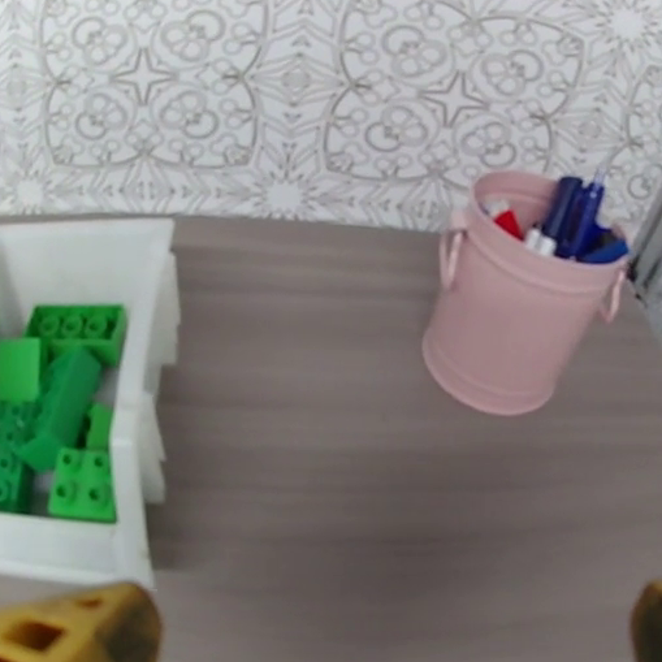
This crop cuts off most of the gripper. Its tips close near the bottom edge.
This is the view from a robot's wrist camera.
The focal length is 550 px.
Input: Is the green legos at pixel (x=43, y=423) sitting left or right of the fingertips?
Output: Left
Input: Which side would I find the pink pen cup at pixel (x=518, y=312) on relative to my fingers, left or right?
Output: Right
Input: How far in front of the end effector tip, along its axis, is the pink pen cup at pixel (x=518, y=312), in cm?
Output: 19.6 cm
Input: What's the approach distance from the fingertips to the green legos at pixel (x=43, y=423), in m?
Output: 0.115 m
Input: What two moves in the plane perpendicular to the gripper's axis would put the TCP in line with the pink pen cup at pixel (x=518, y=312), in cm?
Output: 5.7 cm to the right, 2.2 cm down
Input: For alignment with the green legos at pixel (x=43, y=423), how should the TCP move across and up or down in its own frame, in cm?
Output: 17.0 cm to the left, 4.1 cm down
